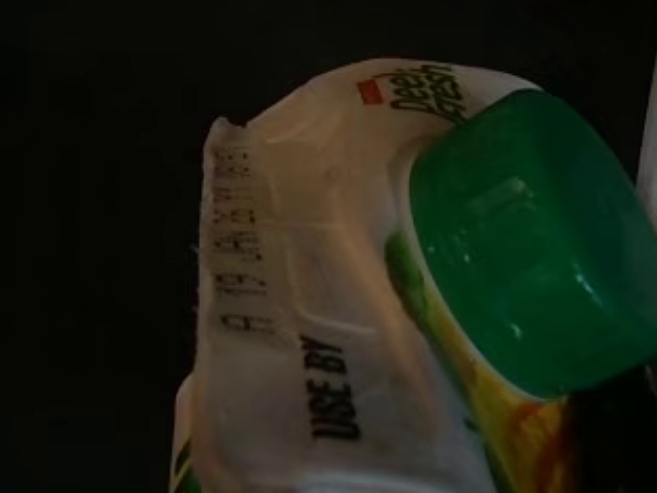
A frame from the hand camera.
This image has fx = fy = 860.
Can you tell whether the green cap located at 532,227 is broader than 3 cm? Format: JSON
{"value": false}
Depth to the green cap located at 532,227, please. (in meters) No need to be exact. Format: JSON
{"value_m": 0.07}
